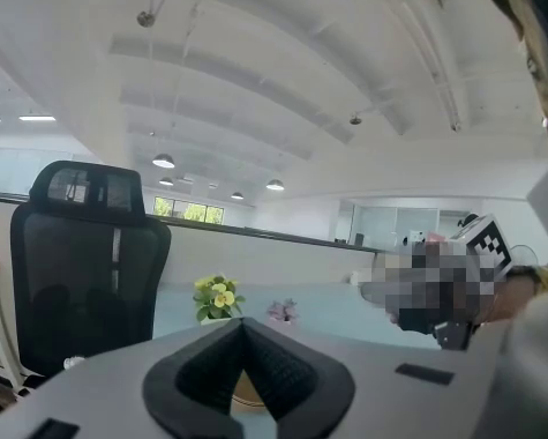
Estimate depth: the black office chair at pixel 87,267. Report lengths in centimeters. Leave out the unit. 30.0
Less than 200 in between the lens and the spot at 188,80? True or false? true
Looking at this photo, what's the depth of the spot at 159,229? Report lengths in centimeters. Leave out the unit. 46.4
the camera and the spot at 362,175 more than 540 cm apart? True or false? false
